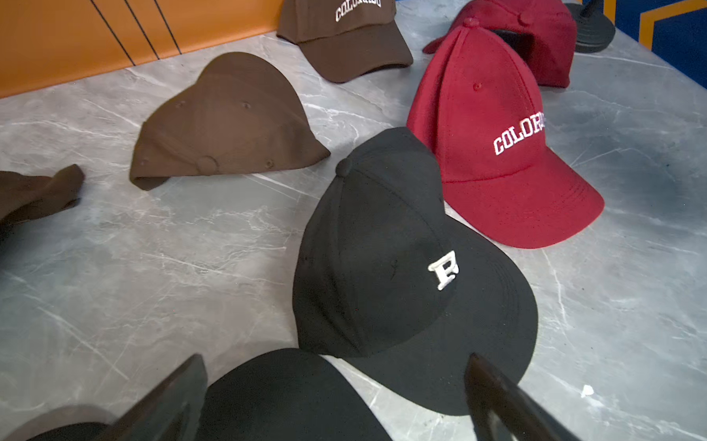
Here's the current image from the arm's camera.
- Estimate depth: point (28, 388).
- 8.2 in.
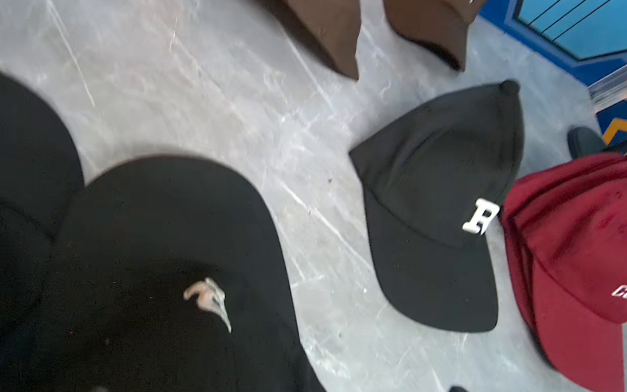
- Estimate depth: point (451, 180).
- 13.5 in.
